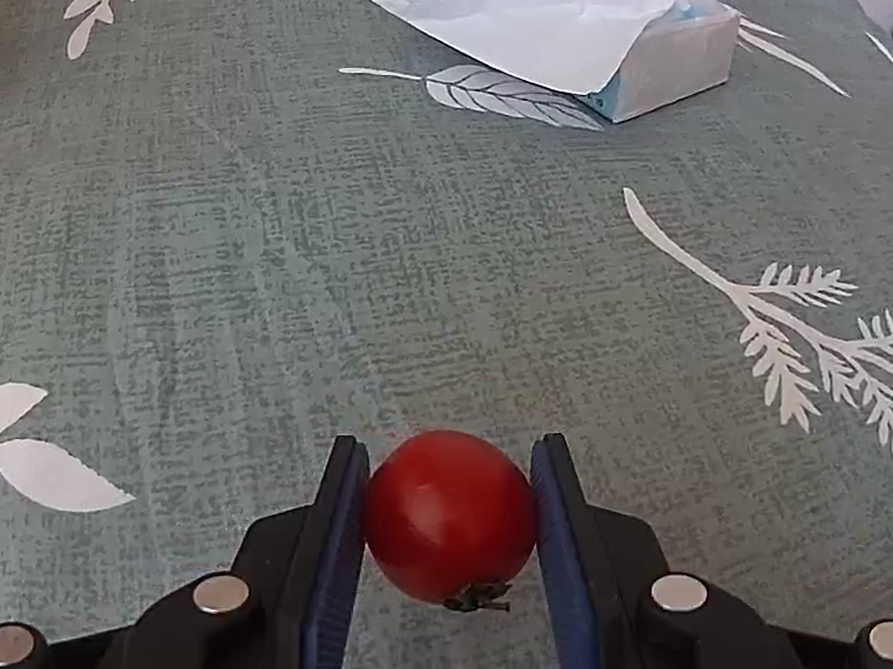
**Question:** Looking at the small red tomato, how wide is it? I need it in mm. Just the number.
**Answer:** 29

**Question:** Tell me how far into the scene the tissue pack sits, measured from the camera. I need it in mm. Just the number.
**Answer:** 268

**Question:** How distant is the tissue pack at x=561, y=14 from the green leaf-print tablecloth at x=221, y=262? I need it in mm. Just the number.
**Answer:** 159

